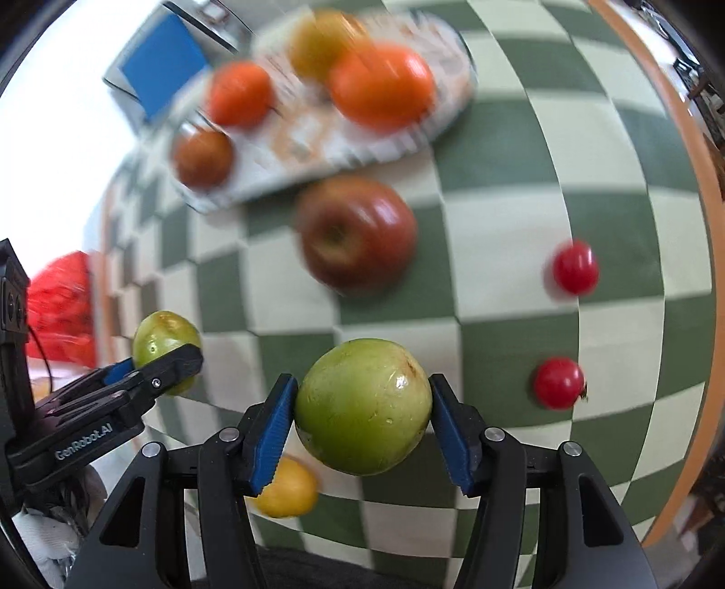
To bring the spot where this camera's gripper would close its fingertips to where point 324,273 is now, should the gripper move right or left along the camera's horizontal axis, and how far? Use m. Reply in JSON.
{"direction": "left", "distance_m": 0.018}

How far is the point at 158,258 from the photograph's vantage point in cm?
28.2

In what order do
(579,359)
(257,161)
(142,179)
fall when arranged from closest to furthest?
1. (579,359)
2. (257,161)
3. (142,179)

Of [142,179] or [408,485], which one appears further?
[142,179]

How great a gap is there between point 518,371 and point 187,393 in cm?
33.3

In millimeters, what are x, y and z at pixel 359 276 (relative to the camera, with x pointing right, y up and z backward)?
(0, 15, -134)

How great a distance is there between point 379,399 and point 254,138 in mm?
235

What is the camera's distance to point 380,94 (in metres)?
0.118

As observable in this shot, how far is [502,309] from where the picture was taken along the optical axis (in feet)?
0.499

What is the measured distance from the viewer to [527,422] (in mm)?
148

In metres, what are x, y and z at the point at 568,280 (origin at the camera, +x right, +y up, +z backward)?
(0.113, 0.015, -0.120)

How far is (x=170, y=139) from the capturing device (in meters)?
0.274

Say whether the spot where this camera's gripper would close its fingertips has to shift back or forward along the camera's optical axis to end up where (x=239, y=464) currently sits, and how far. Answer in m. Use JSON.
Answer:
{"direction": "back", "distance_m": 0.066}

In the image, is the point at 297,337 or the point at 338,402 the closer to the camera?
the point at 338,402

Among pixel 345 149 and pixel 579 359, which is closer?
pixel 579 359

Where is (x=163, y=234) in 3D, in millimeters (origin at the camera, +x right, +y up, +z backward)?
(-243, 91, -275)

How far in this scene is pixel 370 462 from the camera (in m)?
0.090

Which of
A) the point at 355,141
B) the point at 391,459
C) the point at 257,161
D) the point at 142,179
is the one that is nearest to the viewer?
the point at 391,459

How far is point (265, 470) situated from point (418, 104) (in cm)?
17.9

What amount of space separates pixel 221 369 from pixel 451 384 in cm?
20.8

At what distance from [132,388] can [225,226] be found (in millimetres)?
164

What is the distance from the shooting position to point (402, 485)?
18.4cm

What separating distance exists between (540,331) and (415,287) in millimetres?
84

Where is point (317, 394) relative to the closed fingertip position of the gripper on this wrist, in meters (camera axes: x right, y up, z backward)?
(-0.017, 0.005, 0.031)

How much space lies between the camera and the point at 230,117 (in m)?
0.168

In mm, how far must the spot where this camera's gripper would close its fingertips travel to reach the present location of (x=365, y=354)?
32

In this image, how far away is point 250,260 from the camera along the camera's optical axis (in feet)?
0.718
